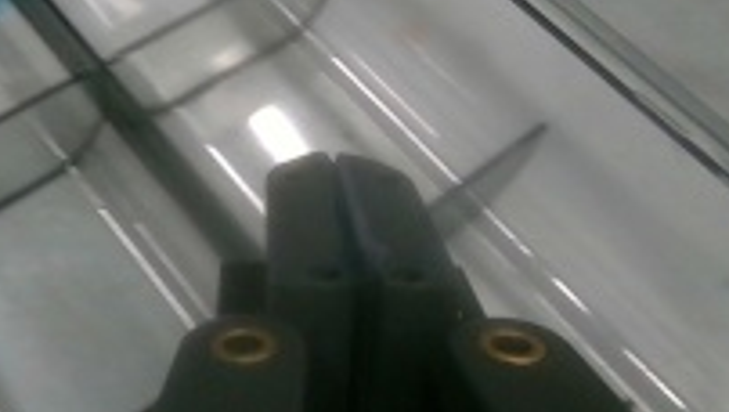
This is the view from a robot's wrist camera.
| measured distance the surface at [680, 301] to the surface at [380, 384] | 0.108 m |
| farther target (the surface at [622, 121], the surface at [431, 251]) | the surface at [622, 121] |
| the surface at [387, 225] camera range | 0.088 m |
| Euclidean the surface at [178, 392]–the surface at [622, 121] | 0.148 m |
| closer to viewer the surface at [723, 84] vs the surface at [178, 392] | the surface at [178, 392] |
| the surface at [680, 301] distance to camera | 0.167 m |
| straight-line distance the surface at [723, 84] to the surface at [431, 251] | 0.142 m |
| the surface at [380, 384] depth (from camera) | 0.078 m |
